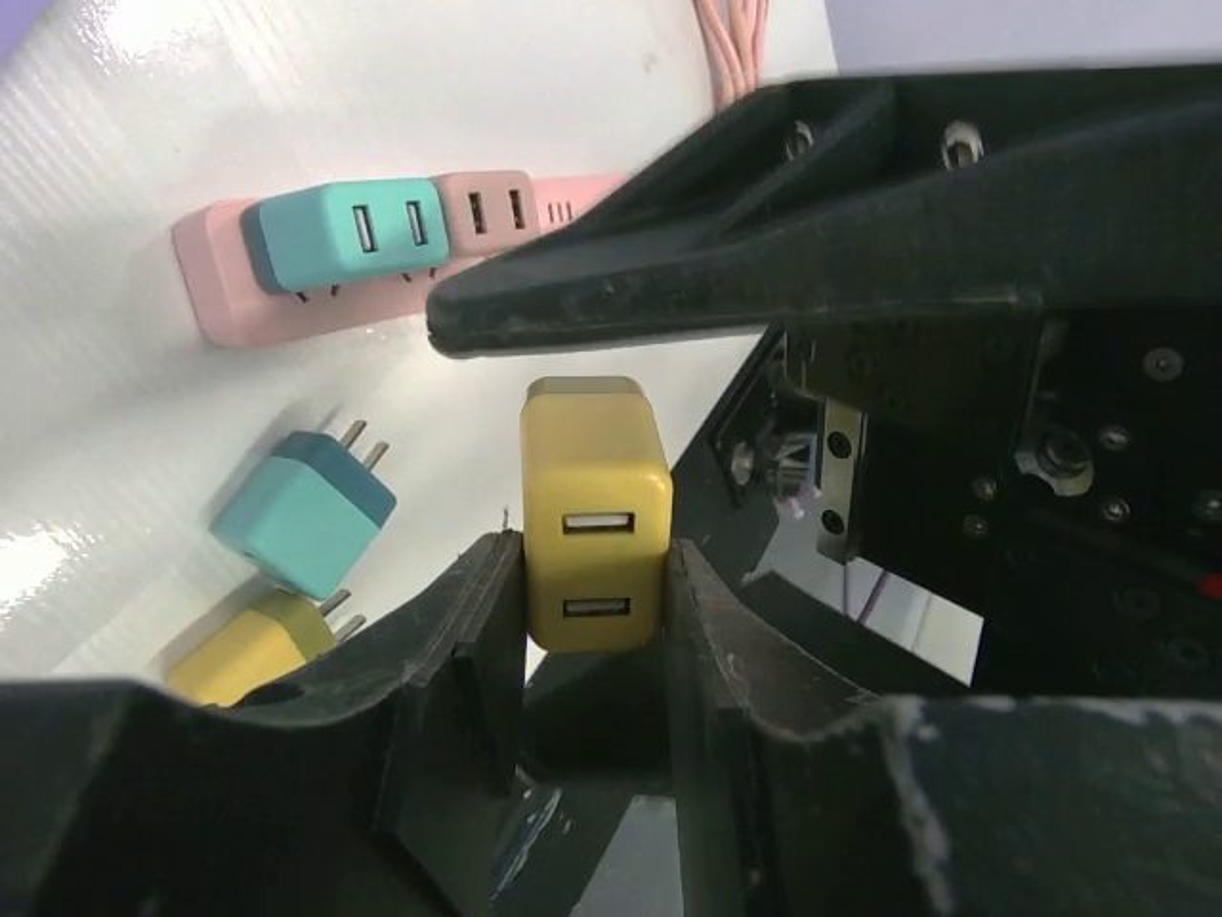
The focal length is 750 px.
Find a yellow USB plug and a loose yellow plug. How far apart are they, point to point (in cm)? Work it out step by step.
Yellow USB plug: at (596, 507), depth ≈ 12.6 cm
Loose yellow plug: at (245, 654), depth ≈ 23.4 cm
Gap in the image plane ≈ 12.6 cm
Depth gap = 23.4 − 12.6 = 10.8 cm
Straight-line distance = √(gap in the image plane² + depth gap²) = √(12.6² + 10.8²) = 16.6 cm
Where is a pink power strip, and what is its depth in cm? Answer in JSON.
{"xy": [214, 287], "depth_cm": 22.2}
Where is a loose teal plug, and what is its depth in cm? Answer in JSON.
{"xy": [302, 512], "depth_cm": 24.4}
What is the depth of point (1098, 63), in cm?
9.5
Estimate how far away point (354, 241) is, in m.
0.200
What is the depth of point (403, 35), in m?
0.291
